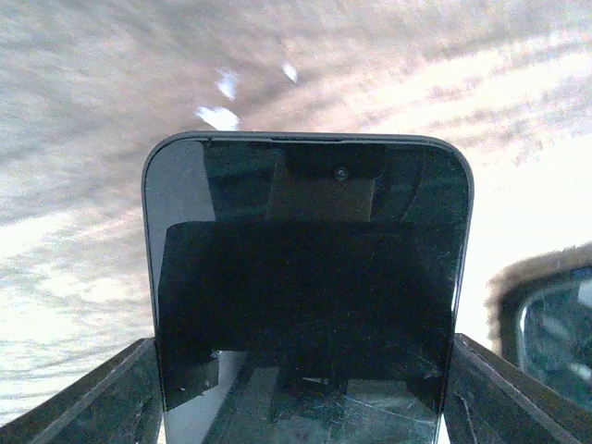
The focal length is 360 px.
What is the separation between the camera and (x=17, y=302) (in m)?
0.147

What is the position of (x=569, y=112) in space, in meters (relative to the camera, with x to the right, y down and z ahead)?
(0.115, -0.048, 0.153)

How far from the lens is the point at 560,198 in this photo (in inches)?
6.37

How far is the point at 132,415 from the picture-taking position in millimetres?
67

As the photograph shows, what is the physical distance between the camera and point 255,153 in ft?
0.248

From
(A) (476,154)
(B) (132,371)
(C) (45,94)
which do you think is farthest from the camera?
(A) (476,154)

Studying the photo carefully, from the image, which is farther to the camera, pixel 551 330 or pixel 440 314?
pixel 551 330

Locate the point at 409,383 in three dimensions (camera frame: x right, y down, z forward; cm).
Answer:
(2.6, 3.7, 8.4)

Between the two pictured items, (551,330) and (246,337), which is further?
(551,330)

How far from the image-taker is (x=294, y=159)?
0.248 ft

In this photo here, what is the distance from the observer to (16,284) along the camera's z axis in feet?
0.475

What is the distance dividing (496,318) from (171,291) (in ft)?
0.514

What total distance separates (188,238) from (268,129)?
0.075 metres

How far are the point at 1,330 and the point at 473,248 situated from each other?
0.205 metres

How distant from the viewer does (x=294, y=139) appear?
75 mm

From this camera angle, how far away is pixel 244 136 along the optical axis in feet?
0.248

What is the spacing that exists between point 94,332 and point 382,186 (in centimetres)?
14.1

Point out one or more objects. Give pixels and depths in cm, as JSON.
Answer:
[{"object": "black phone", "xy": [305, 277], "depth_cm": 8.1}]
